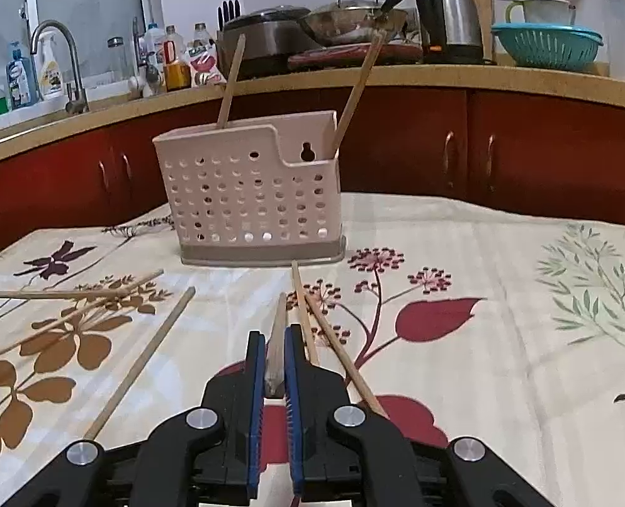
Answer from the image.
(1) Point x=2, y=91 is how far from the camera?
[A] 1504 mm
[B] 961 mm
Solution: [B] 961 mm
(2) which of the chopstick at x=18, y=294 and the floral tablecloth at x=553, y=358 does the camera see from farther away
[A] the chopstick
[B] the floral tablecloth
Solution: [A] the chopstick
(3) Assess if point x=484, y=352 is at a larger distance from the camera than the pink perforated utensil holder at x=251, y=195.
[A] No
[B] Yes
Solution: [A] No
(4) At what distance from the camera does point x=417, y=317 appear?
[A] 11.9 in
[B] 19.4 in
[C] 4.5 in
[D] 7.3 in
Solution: [A] 11.9 in
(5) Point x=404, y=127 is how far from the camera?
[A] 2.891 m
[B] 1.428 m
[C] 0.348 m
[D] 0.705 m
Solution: [D] 0.705 m
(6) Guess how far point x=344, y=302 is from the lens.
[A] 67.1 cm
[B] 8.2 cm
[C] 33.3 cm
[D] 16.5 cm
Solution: [C] 33.3 cm
